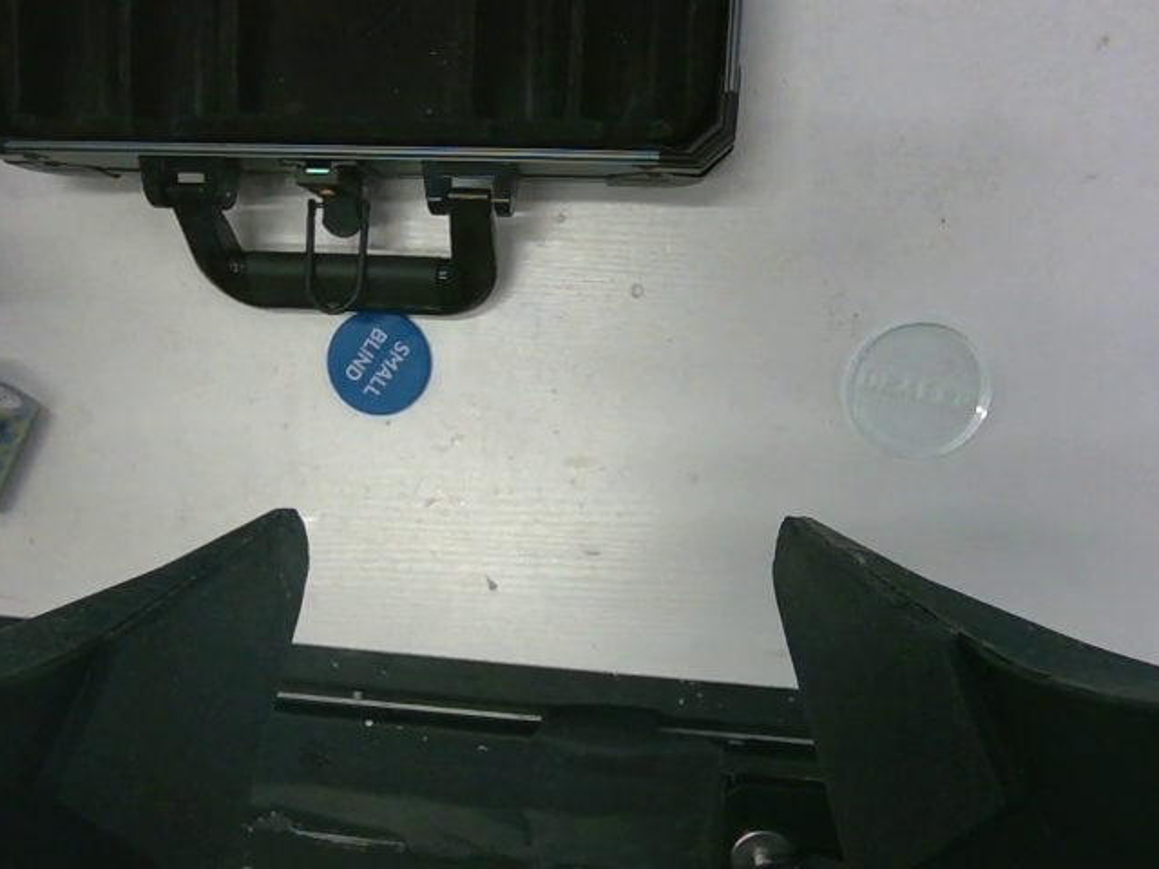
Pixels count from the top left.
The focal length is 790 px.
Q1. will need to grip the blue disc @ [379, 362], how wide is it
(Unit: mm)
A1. 50 millimeters

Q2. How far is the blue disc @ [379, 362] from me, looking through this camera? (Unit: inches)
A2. 14.3 inches

